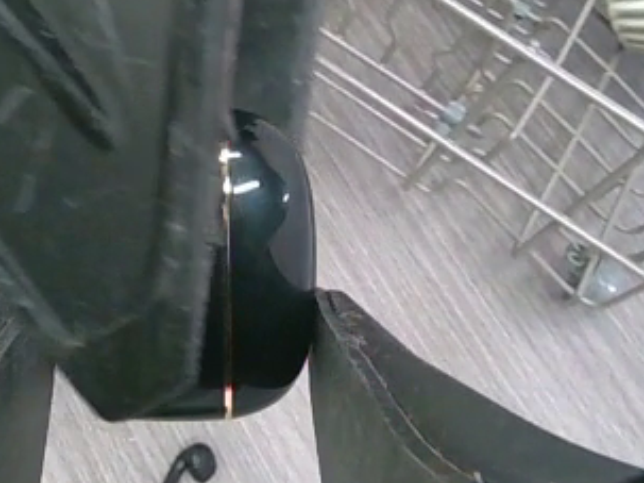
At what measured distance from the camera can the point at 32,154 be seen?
0.090 m

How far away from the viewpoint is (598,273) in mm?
455

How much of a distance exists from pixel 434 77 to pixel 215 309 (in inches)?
16.07

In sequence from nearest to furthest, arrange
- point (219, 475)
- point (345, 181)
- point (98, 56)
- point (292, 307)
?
point (98, 56), point (292, 307), point (219, 475), point (345, 181)

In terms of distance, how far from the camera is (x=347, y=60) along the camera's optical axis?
50.4 cm

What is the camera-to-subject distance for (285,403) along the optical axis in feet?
1.367

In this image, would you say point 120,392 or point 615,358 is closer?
point 120,392

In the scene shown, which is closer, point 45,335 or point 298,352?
point 45,335

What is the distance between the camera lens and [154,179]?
0.091 meters

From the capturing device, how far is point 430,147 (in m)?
0.463

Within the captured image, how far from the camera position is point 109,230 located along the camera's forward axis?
0.093 m

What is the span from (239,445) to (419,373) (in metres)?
0.313

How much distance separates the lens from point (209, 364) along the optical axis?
0.439ft

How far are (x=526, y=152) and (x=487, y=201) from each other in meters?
0.042

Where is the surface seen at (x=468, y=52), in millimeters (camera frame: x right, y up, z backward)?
(89, 118, -531)

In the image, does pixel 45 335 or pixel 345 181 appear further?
pixel 345 181

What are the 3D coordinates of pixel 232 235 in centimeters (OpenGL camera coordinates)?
(-1.4, 0.1, -12.9)

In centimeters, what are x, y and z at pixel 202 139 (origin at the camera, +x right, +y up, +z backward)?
(-1.3, 1.1, -8.9)

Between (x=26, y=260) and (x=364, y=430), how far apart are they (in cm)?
4.5

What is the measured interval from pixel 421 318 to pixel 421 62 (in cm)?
16.2

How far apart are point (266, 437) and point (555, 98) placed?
0.282m

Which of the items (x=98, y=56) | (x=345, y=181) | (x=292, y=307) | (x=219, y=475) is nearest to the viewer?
(x=98, y=56)

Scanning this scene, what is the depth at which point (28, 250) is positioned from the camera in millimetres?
95
